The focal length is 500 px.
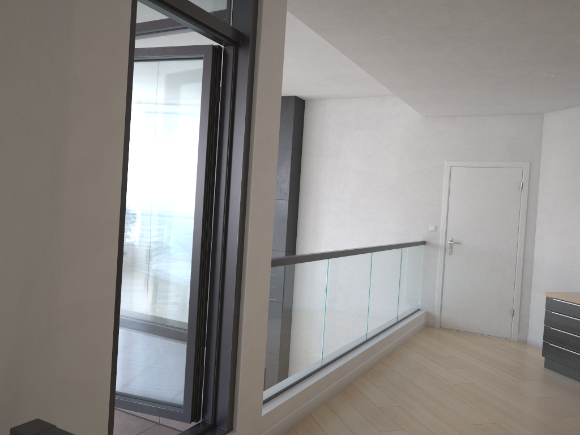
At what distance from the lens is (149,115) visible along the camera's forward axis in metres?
2.80

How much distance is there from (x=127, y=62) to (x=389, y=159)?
5246mm

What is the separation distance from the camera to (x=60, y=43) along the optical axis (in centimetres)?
143

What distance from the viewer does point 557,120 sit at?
5.68m

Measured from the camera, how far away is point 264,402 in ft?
10.2

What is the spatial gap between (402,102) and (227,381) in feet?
16.4

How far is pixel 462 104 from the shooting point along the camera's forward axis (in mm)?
5659

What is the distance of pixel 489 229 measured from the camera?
241 inches

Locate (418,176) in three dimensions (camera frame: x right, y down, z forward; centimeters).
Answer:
(168, -54, 655)

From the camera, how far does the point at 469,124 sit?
6258 mm

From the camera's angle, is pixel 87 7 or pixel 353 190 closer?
pixel 87 7

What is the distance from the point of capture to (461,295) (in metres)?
6.27

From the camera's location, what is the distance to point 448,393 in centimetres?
406

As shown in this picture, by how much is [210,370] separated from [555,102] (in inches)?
181

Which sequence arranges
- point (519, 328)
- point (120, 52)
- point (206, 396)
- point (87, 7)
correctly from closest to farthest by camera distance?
point (87, 7) < point (120, 52) < point (206, 396) < point (519, 328)

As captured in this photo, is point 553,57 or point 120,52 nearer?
point 120,52

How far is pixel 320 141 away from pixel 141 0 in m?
5.20

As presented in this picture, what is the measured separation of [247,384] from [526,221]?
448 centimetres

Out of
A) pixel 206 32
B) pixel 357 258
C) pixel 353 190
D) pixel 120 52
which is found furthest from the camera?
pixel 353 190

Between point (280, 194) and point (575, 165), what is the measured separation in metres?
3.67

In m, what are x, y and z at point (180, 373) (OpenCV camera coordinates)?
(-0.60, 0.85, 2.73)

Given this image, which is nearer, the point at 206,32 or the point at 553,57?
the point at 206,32

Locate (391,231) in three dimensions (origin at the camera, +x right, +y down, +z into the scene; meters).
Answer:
(1.36, 0.19, 6.71)
